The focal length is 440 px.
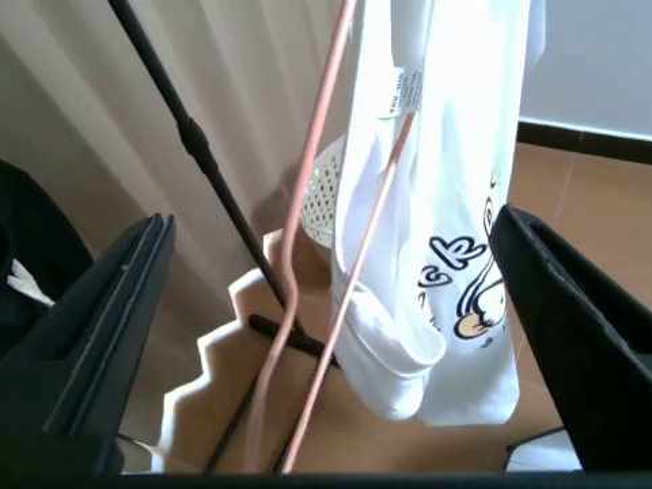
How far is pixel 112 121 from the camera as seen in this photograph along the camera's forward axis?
30.10 inches

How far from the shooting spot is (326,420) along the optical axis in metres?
1.172

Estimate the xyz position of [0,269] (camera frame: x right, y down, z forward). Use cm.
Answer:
(-27.2, 2.1, 35.2)

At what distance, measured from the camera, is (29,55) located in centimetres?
61.5

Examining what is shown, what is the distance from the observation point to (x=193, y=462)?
1.147 meters

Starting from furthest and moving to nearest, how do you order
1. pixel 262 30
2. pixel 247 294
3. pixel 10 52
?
1. pixel 247 294
2. pixel 262 30
3. pixel 10 52

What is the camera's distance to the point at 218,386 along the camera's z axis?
1.263m

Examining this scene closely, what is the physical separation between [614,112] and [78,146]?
4.418 feet

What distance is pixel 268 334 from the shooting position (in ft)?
4.327

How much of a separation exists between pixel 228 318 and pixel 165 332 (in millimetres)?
262

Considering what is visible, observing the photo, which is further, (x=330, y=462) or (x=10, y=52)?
(x=330, y=462)

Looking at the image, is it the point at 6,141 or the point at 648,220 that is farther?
the point at 648,220

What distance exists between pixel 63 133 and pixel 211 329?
0.700 metres

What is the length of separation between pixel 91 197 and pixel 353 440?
84.5cm

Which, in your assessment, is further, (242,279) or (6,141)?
(242,279)

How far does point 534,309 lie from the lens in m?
0.150

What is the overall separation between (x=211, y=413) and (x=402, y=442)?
0.523 meters

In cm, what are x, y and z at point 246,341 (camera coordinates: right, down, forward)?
(-24.1, 29.2, 132.3)

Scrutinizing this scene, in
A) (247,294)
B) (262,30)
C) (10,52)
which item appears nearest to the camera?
(10,52)

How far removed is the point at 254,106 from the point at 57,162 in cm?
50.6

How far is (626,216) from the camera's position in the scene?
1.275m

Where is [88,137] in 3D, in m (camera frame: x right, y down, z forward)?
(-0.410, -0.185, 0.738)

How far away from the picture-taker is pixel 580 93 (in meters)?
1.261
